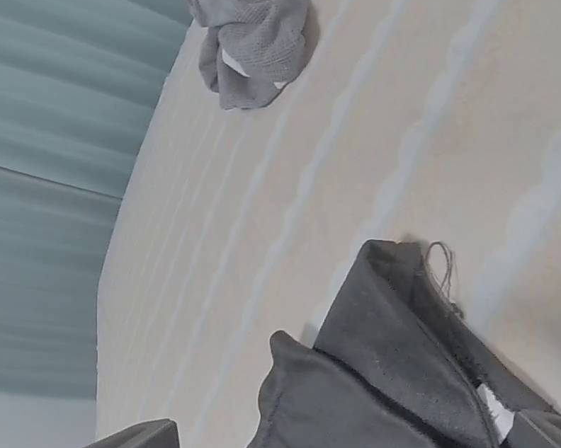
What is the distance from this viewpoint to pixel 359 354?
6.56 inches

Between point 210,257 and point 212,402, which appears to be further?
point 210,257

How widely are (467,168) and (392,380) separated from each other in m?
0.100

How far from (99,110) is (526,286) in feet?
5.386

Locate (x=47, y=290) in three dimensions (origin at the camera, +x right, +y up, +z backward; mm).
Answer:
(-1260, -341, -1817)

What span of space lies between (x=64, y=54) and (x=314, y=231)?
1.516 metres

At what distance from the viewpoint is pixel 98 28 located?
127.2 centimetres

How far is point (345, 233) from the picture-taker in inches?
8.33

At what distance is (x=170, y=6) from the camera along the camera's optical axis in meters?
1.308

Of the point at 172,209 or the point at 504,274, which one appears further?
the point at 172,209

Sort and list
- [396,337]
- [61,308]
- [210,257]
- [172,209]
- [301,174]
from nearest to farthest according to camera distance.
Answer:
[396,337]
[301,174]
[210,257]
[172,209]
[61,308]

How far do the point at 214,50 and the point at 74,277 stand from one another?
178.3 cm

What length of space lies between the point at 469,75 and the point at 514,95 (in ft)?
0.098

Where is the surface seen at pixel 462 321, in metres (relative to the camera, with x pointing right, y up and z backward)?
(0.073, -0.040, -0.134)

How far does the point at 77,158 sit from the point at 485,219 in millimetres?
1707

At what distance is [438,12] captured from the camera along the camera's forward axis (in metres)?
0.185

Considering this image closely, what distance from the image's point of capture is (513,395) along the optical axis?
10.4 centimetres

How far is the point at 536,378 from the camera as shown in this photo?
0.102 meters

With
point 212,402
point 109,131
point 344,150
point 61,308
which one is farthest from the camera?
point 61,308

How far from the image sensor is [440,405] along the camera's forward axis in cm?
12.2

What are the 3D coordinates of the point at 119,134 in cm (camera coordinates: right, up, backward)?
(-69.0, 38.0, -150.7)

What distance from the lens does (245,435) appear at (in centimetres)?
25.3

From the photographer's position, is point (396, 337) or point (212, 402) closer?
point (396, 337)
